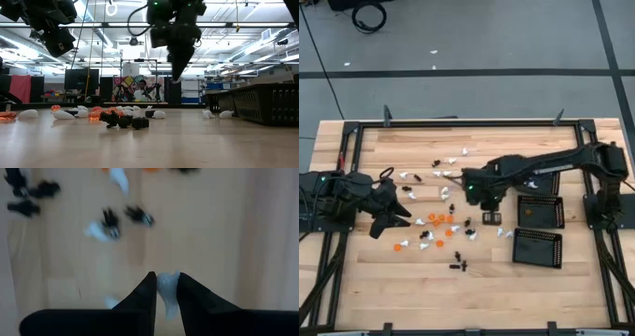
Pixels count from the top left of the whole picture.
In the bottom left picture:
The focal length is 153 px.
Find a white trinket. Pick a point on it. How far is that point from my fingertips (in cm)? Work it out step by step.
Where the fingertips would meet: pixel (165, 278), depth ~ 10.9 cm
White trinket: pixel (166, 284), depth ~ 10.2 cm
Ahead = object depth - fingertip depth = 10.2 - 10.9 = -0.7 cm
Right of the fingertips ~ 0.0 cm
Down from the fingertips ~ 0.3 cm
Total distance = sqrt(ahead**2 + right**2 + down**2) = sqrt((-0.7)**2 + 0.0**2 + 0.3**2) = 0.8 cm
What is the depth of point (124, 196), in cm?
18.0
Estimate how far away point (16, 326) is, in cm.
21.9
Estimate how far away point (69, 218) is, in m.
0.190
